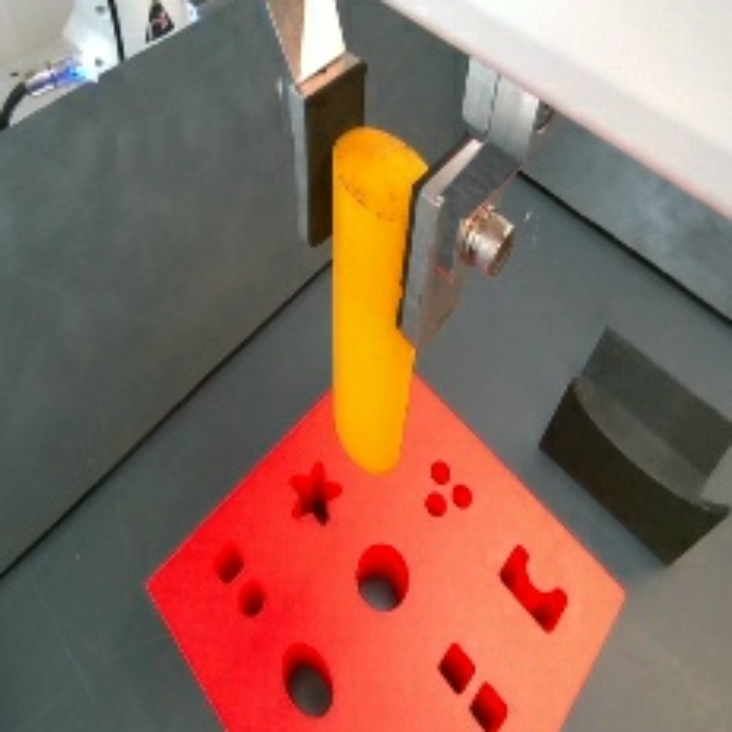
Identify the one closer to the camera: the red block at pixel [388, 590] or the surface at [270, 625].
=> surface at [270, 625]
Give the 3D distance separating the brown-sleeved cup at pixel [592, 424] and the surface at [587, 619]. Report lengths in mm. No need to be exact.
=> can't see any brown-sleeved cup
For this image, is the surface at [356, 698] less than 600 millimetres away from the camera? Answer yes or no.
=> yes
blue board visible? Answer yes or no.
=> no
Give the pixel coordinates of a peg.
=> [369, 305]
